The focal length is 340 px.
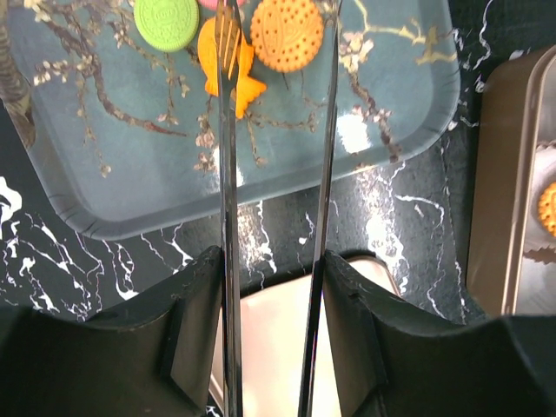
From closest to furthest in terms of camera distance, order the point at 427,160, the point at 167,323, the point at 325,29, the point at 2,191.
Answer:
the point at 167,323
the point at 325,29
the point at 427,160
the point at 2,191

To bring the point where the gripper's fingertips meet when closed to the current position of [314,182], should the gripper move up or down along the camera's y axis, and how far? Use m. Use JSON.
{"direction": "up", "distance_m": 0.040}

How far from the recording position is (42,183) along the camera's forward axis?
0.845 feet

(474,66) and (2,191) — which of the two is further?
(2,191)

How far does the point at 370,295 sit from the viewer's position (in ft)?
0.301

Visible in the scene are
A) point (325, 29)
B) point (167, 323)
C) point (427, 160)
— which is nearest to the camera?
point (167, 323)

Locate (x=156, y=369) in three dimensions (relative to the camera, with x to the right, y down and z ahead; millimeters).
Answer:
(-24, 31, 66)

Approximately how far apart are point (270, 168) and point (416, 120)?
108 millimetres

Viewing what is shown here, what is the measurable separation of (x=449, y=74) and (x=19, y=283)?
389 millimetres

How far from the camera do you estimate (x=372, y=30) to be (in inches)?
8.72

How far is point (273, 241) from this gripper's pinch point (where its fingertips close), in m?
0.122

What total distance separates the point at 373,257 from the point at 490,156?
0.107 metres

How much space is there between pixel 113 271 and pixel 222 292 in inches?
7.69

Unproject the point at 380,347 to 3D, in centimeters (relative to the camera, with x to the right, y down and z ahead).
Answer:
(2.0, 2.7, 6.6)

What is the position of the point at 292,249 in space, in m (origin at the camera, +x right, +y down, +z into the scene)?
(0.010, 0.030, 0.271)

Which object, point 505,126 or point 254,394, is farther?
point 254,394

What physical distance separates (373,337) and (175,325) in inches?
1.74

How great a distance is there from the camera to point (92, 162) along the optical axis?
10.41 inches

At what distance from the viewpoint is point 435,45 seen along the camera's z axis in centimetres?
21.6

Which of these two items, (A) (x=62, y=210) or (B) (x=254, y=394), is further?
(B) (x=254, y=394)

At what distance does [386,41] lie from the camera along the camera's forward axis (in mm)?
222

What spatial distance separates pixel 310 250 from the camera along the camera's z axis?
270mm

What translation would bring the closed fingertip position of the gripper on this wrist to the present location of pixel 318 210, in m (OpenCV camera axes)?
(0.032, -0.020, 0.111)

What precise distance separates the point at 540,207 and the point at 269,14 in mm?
220

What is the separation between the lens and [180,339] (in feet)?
0.266

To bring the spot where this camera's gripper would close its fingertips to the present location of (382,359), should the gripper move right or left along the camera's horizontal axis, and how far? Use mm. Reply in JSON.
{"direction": "right", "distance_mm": 22}

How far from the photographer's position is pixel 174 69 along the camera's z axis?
0.239 m
